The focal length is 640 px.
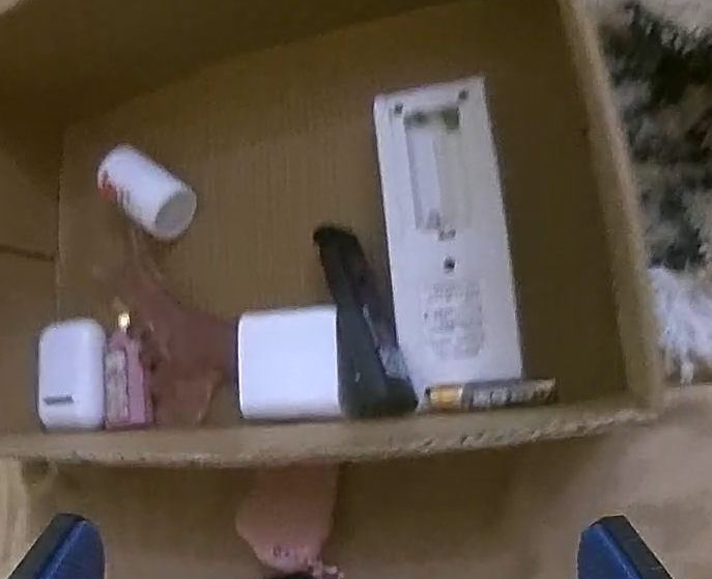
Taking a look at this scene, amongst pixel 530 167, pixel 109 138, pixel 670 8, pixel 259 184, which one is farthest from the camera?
pixel 109 138

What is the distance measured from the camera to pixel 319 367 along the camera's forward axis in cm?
23.0

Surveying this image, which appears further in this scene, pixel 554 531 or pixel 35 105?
pixel 35 105

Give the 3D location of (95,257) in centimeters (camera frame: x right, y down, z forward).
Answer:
(-13.5, -1.8, 31.2)

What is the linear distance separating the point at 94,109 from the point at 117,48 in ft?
0.207

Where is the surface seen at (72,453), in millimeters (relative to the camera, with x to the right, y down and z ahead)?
(-88, 49, 178)

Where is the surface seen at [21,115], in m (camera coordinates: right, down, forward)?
(-0.182, -0.099, 0.307)

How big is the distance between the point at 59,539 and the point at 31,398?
22.8 centimetres

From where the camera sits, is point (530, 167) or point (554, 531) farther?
point (530, 167)

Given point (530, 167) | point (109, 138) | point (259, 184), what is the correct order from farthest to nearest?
point (109, 138) > point (259, 184) > point (530, 167)

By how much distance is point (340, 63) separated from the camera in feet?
0.901

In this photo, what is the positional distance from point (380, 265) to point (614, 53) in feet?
0.401

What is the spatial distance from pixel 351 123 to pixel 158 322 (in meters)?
0.124

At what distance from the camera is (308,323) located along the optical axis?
0.235 meters

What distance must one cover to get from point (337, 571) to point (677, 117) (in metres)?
0.210

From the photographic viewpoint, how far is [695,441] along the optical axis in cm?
18.6

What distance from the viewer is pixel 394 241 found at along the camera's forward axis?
0.232 m

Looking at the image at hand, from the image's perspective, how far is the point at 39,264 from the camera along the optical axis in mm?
313

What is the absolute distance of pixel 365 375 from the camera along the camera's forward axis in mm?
215

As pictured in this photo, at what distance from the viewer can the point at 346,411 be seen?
0.223 metres

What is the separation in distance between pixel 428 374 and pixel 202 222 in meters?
0.132

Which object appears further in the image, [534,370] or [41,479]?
[41,479]

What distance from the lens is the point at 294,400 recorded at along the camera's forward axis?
9.09 inches
